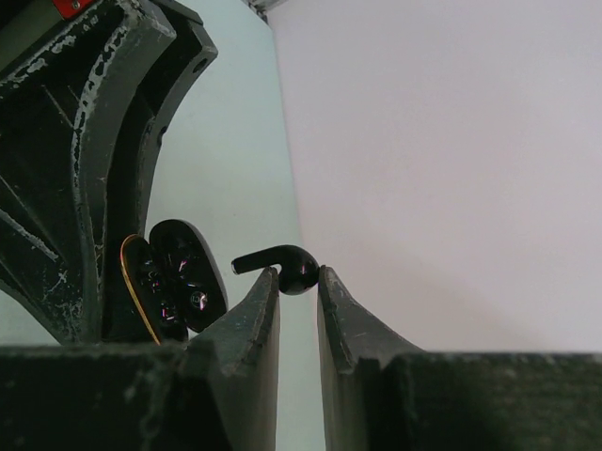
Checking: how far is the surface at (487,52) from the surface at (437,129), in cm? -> 14.8 centimeters
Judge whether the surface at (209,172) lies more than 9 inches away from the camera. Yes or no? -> yes
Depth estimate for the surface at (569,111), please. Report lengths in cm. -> 61.8 centimeters
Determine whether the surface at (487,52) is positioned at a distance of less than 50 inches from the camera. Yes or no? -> yes
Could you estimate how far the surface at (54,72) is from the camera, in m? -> 0.112 meters
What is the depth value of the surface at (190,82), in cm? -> 15.9 centimeters
